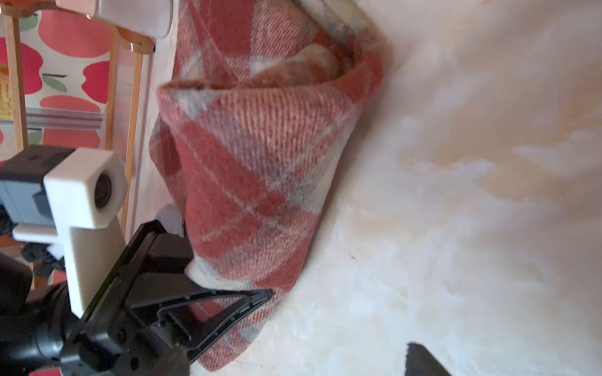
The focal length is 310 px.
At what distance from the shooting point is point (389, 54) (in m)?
0.154

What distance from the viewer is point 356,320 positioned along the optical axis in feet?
0.579

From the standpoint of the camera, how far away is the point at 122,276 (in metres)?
0.186

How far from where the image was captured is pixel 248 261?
0.159 m

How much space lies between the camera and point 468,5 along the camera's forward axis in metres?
0.127

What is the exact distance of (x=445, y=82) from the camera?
135 mm

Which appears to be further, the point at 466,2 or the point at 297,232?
the point at 297,232

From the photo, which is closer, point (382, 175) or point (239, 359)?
point (382, 175)

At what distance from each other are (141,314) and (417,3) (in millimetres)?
211

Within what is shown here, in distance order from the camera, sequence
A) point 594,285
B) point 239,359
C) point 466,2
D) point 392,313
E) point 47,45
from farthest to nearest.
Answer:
point 47,45
point 239,359
point 392,313
point 466,2
point 594,285

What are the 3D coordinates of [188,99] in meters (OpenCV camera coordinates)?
(-0.043, -0.031, 0.116)

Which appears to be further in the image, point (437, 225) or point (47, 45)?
point (47, 45)

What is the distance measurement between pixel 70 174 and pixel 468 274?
19.0 cm

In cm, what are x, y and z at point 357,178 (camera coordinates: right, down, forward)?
(3.1, -0.5, 17.2)

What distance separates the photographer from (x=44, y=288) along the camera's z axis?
0.194 m

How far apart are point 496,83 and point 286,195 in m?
0.093

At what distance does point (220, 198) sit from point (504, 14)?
130 mm

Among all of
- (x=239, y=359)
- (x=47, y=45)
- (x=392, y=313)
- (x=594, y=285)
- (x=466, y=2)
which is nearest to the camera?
(x=594, y=285)

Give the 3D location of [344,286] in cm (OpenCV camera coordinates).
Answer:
(2.5, 5.4, 18.2)

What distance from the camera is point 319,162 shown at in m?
0.142

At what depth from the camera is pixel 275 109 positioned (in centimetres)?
12.1

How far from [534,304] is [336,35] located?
5.57 inches

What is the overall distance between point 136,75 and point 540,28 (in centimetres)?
46.7
